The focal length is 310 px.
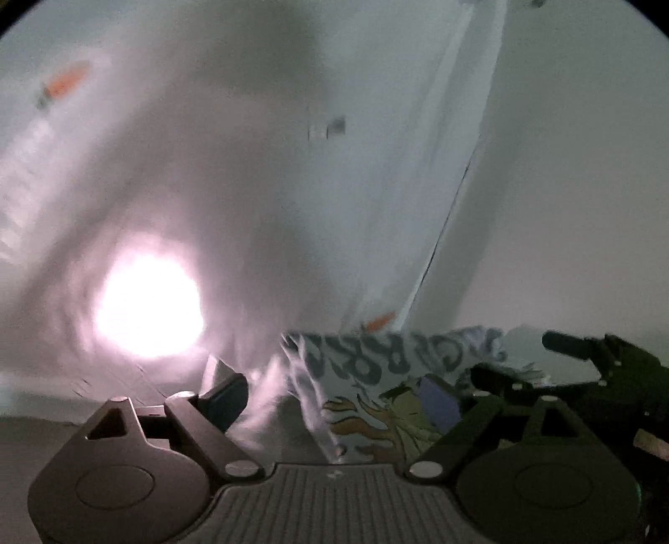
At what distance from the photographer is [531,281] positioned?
358 mm

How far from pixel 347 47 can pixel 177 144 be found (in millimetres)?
234

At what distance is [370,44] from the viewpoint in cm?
29.8

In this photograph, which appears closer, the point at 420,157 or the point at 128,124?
the point at 128,124

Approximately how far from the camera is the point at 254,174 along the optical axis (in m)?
0.318

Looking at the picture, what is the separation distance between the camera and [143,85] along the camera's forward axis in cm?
20.2

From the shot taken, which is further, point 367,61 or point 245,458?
point 367,61

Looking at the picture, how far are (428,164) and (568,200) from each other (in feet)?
0.685

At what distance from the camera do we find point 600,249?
0.915 feet

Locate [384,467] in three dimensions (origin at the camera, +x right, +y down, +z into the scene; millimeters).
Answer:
(10, 35, 61)

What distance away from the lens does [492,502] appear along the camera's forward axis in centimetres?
4.6

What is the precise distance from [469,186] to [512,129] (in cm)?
11.8

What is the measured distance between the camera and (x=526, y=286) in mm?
364

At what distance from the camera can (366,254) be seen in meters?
0.445

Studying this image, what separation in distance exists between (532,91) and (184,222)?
517mm

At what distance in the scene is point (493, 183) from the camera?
0.395 metres

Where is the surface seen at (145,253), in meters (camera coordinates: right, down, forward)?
(-0.206, -0.054, 0.287)

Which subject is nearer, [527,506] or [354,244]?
[527,506]

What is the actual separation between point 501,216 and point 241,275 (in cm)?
36.3

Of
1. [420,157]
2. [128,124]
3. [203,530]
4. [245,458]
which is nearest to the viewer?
[203,530]

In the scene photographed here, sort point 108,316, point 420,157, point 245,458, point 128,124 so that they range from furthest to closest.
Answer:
point 420,157 → point 108,316 → point 128,124 → point 245,458

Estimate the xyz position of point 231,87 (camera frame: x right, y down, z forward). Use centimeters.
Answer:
(-10.9, -22.3, 25.3)

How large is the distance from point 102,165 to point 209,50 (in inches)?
6.14
